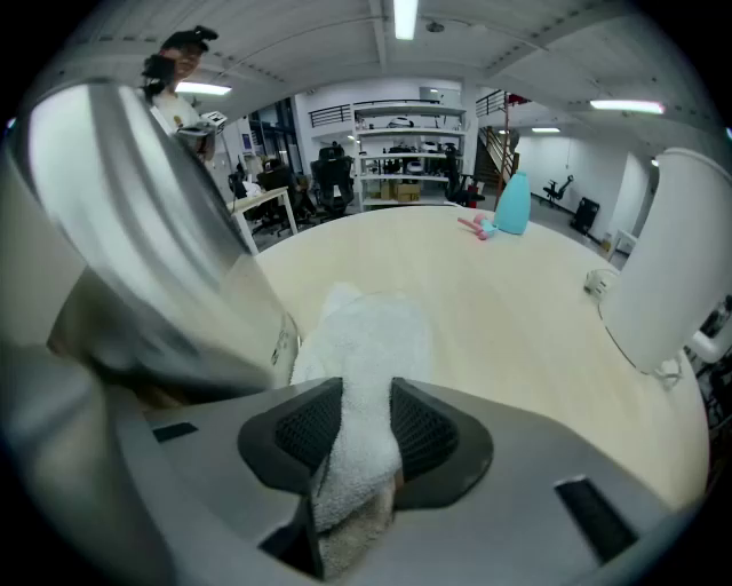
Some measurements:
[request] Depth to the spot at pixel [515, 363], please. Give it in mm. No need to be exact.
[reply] 128 millimetres
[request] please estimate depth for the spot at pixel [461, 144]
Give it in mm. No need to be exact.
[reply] 2237 millimetres
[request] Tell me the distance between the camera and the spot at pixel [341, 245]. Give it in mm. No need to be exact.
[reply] 320 millimetres
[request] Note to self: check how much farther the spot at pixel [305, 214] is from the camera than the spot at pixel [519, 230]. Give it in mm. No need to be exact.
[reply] 2374 millimetres
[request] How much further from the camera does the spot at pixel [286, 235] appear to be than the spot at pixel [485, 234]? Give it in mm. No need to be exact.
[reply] 2239 millimetres
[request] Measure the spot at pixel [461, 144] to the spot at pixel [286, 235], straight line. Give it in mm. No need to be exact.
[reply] 3388 millimetres
